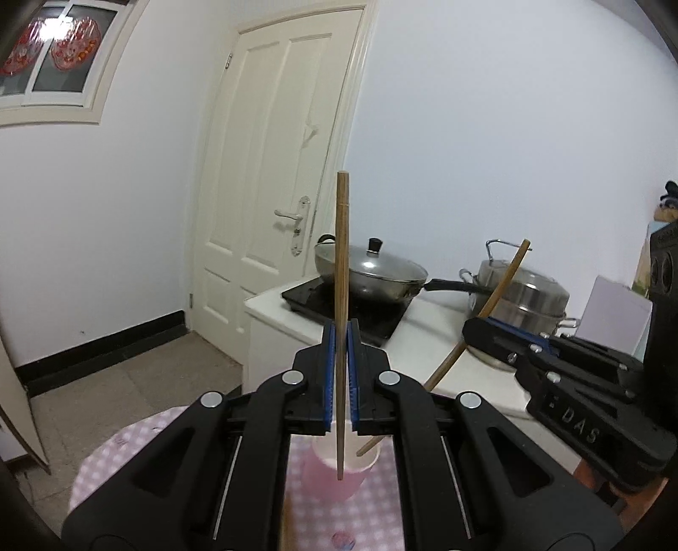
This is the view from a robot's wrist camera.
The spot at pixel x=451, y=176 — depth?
Roughly 31.8 inches from the viewpoint.
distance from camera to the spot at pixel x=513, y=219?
About 29.2 inches from the camera.
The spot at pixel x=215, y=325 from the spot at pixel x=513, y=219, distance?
Just about 63.7 inches.
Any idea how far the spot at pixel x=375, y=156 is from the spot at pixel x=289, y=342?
The distance is about 27.8 inches.
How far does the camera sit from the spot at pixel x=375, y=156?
It's 35.7 inches away.
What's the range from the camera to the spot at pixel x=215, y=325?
About 57.0 inches from the camera.
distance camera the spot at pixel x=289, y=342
22.2 inches from the camera.
